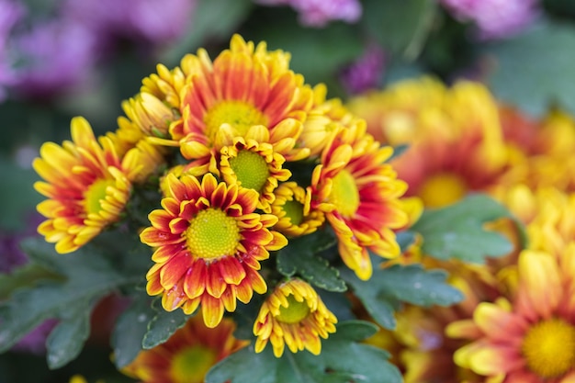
> how far the surface at (x=514, y=303) from the cluster of flower heads at (x=229, y=186)
Give it in inches.
Roughly 4.6 inches in a straight line.
> I need to know if the chrysanthemum flower at (x=359, y=197) is closer than 17 inches to the camera. Return a boolean.
true
> What's the camera's distance to the green leaf at (x=401, y=290) (inches)?
13.4 inches from the camera.
> At what distance from the camera does the surface at (x=122, y=329) appear (inches)?
I'd say 13.2 inches.
